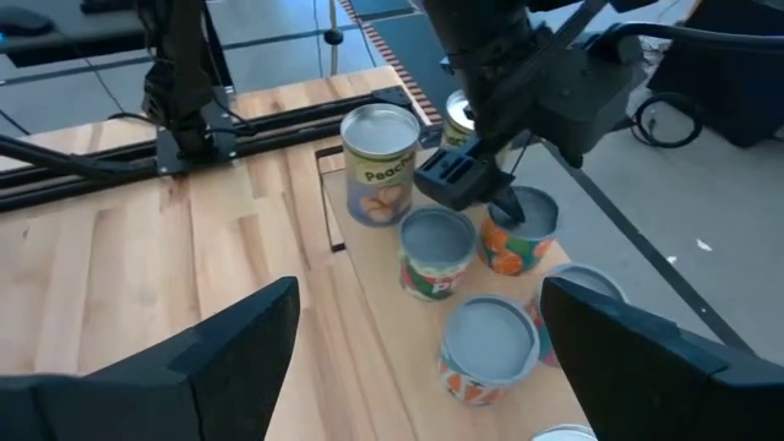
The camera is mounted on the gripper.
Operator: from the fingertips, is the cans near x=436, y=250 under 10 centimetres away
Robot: No
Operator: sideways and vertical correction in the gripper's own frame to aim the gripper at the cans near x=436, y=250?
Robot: Right by 2.7 centimetres / down by 7.5 centimetres
